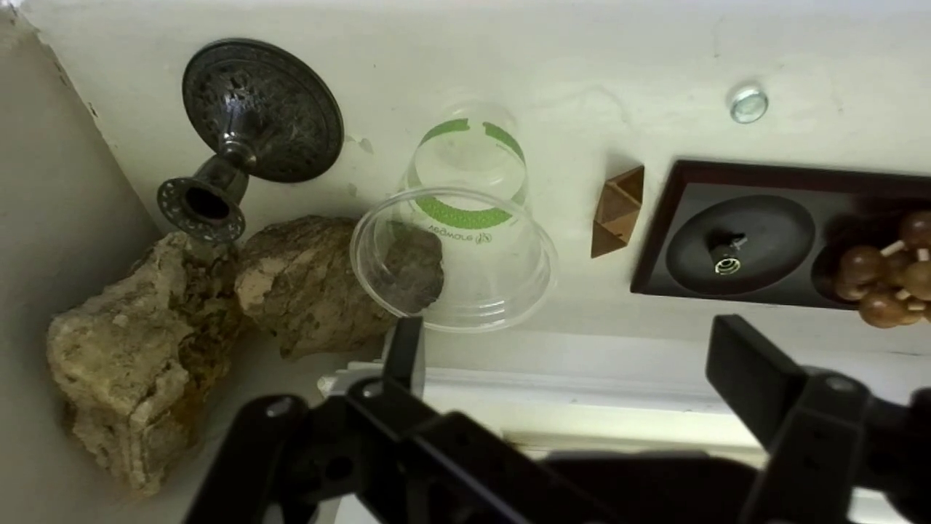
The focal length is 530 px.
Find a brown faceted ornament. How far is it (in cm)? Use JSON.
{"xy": [618, 211], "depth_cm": 32.4}
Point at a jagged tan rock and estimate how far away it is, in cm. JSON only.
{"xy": [138, 356], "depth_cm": 31.1}
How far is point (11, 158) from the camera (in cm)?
28.0
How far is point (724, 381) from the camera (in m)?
0.15
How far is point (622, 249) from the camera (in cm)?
36.8
